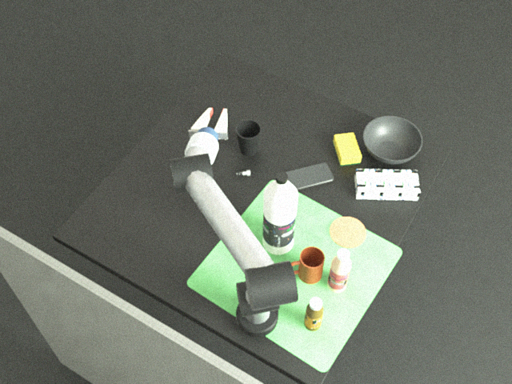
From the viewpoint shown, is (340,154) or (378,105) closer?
(340,154)

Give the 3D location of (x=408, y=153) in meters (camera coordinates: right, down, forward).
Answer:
(0.477, -0.121, 2.017)

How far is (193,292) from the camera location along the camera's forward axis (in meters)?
1.75

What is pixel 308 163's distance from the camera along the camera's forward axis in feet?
6.59

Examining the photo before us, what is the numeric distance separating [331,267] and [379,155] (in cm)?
50.2

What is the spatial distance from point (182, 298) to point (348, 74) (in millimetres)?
1751

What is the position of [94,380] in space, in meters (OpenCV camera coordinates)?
(-0.542, 0.633, 2.166)

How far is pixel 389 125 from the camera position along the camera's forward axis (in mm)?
2056

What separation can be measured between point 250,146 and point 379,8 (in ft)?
5.86

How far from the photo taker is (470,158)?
2821mm

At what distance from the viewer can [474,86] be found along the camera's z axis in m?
3.08

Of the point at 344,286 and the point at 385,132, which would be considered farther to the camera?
the point at 385,132

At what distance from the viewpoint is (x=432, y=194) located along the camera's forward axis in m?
2.71

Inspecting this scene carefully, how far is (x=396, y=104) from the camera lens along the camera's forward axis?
3007mm

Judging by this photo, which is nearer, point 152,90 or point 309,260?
point 309,260

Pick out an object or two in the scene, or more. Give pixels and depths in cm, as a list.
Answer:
- box (386,184): 191.3 cm
- coaster (347,232): 185.8 cm

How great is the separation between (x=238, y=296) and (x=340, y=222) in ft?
1.44

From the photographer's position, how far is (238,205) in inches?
75.47
